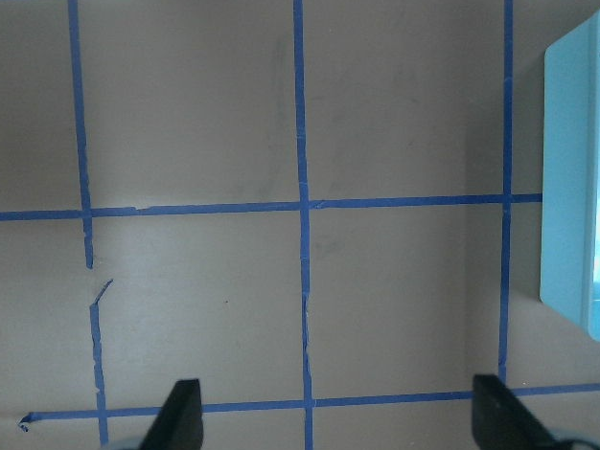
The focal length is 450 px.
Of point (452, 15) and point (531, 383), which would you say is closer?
point (452, 15)

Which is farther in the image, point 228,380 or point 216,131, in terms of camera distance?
point 228,380

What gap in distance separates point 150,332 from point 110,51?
32.1 cm

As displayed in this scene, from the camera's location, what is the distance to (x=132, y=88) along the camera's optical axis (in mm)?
493

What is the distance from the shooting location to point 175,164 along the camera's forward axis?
504 millimetres

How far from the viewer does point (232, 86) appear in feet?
1.630

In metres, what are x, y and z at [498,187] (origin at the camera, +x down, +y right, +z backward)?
(-0.044, 0.233, -0.522)

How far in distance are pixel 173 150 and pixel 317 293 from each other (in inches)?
9.19

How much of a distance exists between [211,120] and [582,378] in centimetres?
55.1

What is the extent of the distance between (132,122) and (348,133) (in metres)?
0.242

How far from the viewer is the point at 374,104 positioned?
50.6cm

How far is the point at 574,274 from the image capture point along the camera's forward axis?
46.2cm

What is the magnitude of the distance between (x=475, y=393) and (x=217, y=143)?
41.8 cm

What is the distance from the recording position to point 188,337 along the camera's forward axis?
0.526 metres

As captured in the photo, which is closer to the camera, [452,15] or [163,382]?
[452,15]

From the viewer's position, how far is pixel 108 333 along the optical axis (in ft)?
1.713

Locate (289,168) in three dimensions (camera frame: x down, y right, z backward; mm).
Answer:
(-65, -12, -509)

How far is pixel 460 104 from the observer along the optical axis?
0.510m

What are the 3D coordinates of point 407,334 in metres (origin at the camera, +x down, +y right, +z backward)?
(0.132, 0.130, -0.537)

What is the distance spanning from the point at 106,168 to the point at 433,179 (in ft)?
1.223

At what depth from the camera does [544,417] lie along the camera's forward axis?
557 mm
